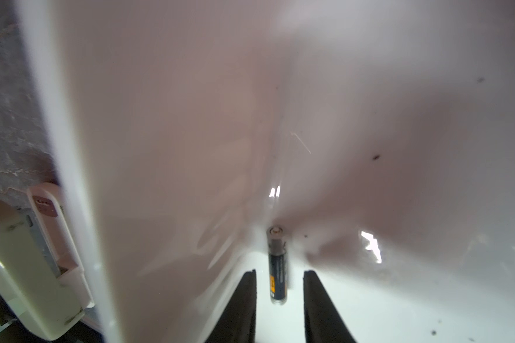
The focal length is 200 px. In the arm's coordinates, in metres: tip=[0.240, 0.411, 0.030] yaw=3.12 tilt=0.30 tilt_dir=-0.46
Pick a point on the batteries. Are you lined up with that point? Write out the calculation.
Batteries: at (276, 266)
Spot straight below the gripper: (282, 268)
Offset right in the picture ≈ -0.003 m
Offset up in the picture ≈ 0.001 m
Picture right, in the arm's axes = (cos(yaw), sin(yaw)) = (cos(3.12), sin(3.12)) = (-1.000, 0.022)
Picture up, in the arm's axes = (-sin(yaw), cos(yaw)) = (-0.022, -1.000)
Move = offset right * picture right + offset up * picture up = -0.003 * (-1.000, 0.022) + 0.001 * (-0.022, -1.000) = (0.003, -0.001) m
New position = tip + move = (0.240, 0.411) + (0.003, -0.001) = (0.243, 0.410) m
Distance to move = sqrt(0.003^2 + (-0.001)^2) = 0.003 m
Lined up (within 0.02 m)? 0.003 < 0.02, so yes
